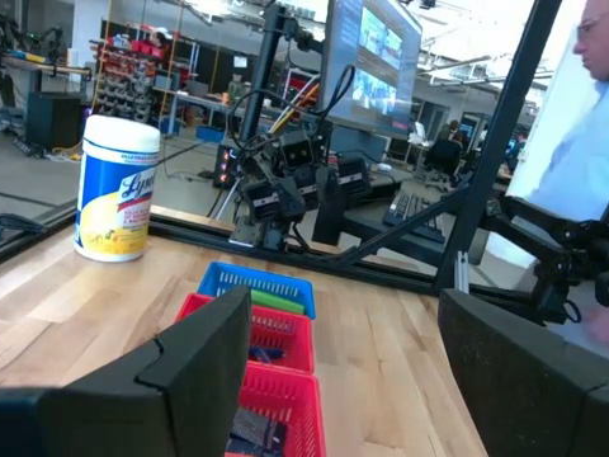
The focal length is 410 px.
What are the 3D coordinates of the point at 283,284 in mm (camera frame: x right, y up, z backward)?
(-31, -83, -606)

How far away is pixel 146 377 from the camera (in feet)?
0.199

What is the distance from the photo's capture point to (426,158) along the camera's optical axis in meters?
4.122

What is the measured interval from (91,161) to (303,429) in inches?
17.52

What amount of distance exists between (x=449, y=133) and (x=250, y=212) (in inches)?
157.48

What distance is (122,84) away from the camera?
141.71 inches

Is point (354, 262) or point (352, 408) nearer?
point (352, 408)

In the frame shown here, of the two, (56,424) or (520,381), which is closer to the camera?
(56,424)

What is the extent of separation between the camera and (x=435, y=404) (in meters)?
0.495

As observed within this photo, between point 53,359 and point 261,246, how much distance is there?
0.403 m

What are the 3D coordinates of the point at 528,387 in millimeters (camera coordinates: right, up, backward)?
(39, -28, -70)

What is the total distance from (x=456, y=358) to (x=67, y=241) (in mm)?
674

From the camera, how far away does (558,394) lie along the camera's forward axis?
6.3cm

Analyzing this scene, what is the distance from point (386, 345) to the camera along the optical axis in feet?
1.926

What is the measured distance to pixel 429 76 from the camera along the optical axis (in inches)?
168.10

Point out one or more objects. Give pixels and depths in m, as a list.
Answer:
- large lit flat monitor (376, 57): 1.043 m

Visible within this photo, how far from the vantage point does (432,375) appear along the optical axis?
21.57 inches

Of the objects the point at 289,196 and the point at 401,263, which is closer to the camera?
the point at 289,196
